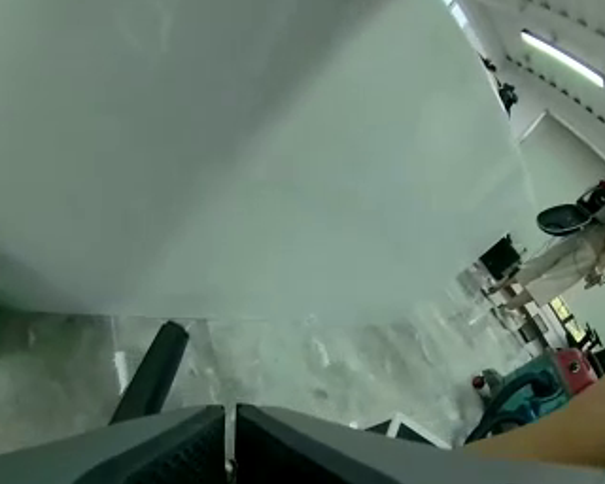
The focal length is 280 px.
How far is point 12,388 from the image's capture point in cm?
20.8

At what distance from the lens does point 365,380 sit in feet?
2.221

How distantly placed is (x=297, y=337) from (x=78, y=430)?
468mm

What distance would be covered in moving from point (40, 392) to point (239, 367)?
0.321 m

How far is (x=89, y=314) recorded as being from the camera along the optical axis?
349 millimetres

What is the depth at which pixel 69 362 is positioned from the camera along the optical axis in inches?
11.15

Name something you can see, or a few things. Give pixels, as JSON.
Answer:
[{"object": "curved white wall", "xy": [125, 74]}]

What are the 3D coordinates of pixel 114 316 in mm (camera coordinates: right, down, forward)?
(-293, 116, 376)

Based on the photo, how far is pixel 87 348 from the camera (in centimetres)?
31.4

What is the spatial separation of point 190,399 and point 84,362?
169mm

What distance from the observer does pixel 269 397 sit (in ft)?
1.534

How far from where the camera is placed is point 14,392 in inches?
8.17

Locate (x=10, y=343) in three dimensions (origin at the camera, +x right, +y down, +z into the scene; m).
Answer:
(-0.376, 0.129, 0.238)

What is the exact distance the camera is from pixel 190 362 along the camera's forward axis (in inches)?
16.35
